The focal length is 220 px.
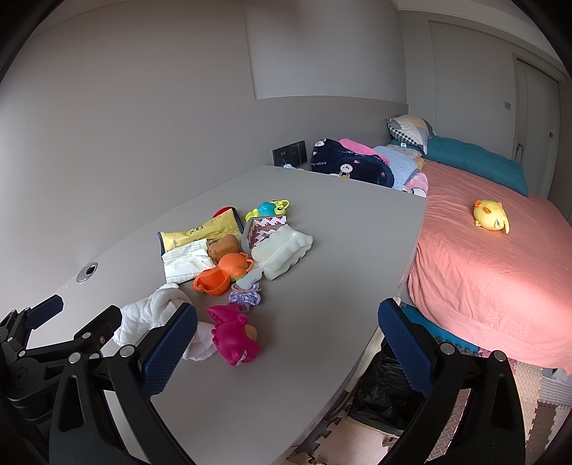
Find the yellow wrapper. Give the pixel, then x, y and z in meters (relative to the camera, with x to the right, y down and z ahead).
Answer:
(200, 230), at (-0.135, -0.017, 0.322)

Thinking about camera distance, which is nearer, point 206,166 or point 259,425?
point 259,425

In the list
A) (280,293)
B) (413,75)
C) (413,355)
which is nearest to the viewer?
(413,355)

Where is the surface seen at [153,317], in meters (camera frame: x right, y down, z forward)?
(-0.130, 0.074, 0.174)

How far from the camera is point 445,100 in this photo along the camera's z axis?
1734mm

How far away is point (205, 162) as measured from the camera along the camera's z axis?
1.673 ft

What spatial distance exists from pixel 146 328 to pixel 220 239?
15.9 centimetres

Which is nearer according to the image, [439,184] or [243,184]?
[243,184]

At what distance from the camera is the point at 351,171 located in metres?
0.660

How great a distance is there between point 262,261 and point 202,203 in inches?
11.81

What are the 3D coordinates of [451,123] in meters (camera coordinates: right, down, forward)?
(2.034, -1.471, 1.843)

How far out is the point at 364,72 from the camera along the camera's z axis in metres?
1.003

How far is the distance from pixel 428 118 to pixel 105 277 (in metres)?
3.183

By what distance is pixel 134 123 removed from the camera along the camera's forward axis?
328 mm

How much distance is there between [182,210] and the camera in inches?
18.41

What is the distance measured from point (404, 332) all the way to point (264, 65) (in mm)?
742

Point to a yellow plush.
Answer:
[490,214]

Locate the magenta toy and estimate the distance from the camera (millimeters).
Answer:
(234, 336), 167 millimeters

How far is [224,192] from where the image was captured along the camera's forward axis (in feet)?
1.714

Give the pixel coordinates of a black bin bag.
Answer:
[386, 389]

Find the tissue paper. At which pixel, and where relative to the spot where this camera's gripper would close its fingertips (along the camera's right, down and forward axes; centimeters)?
[185, 267], offset (-13.9, -0.2, 14.4)

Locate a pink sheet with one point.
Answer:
[482,271]

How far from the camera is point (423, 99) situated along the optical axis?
192.4 cm
